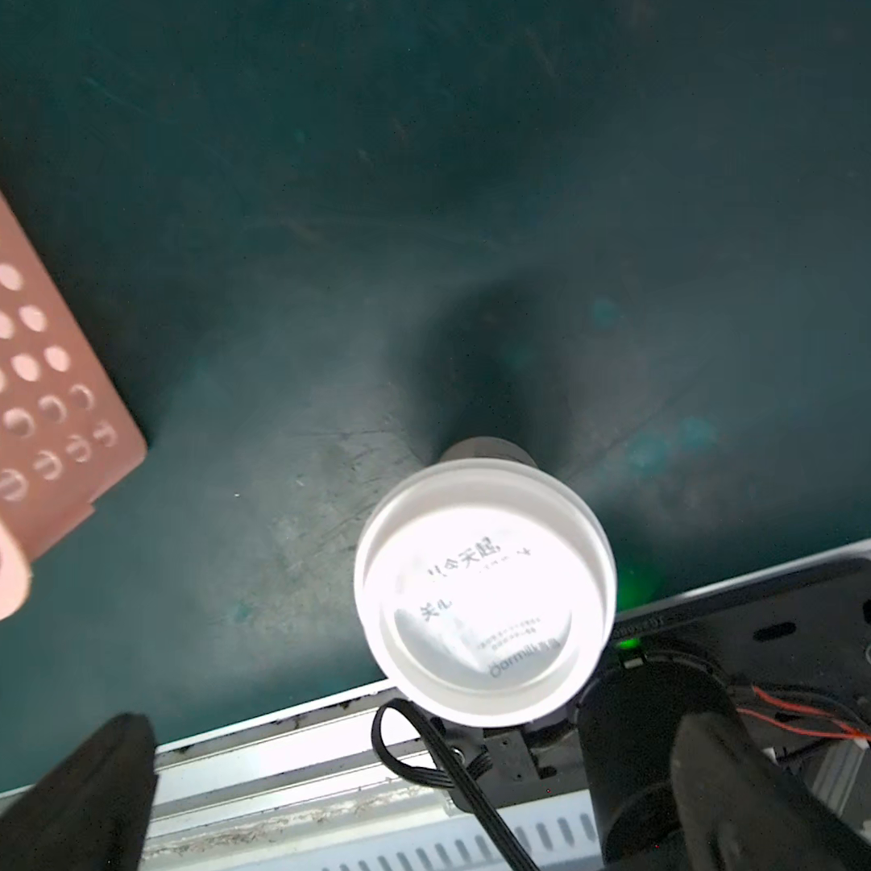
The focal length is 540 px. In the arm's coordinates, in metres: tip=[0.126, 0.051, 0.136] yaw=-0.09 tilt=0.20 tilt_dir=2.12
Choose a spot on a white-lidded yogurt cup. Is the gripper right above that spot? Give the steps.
White-lidded yogurt cup: pixel (487, 585)
Going straight down, the gripper lands at: (430, 587)
Error right in the picture: about 0.015 m
Error up in the picture: about 0.002 m
Picture right, in the arm's axes = (cos(yaw), sin(yaw)) = (cos(-0.09), sin(-0.09)) = (0.996, -0.090)
Picture up, in the arm's axes = (-sin(yaw), cos(yaw)) = (0.090, 0.996)
Move = error right * picture right + error up * picture up = 0.015 * (0.996, -0.090) + 0.002 * (0.090, 0.996) = (0.015, 0.001) m
New position = tip + move = (0.126, 0.051) + (0.015, 0.001) = (0.141, 0.052) m
Distance to move = sqrt(0.015^2 + 0.001^2) = 0.015 m
Lined up (within 0.02 m)? 0.015 < 0.02, so yes
